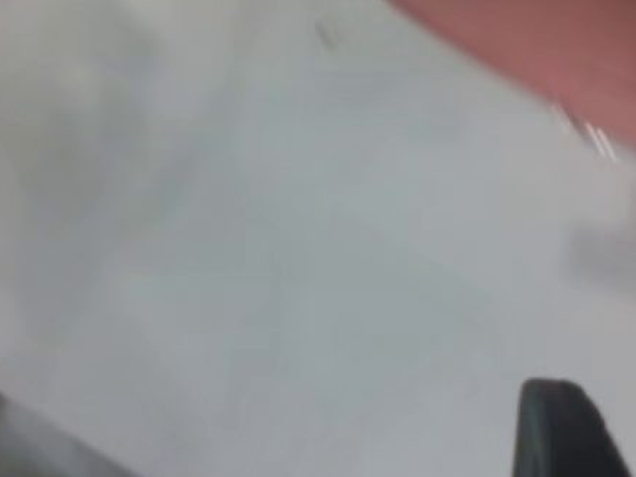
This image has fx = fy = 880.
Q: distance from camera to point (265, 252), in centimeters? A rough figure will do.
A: 40 centimeters
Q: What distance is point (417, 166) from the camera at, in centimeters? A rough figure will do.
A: 38 centimeters
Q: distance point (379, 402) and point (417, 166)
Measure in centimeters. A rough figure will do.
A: 11 centimeters
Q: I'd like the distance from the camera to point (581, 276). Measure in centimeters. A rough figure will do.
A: 36 centimeters
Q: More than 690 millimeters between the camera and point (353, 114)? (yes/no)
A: No
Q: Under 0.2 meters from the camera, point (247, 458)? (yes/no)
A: No
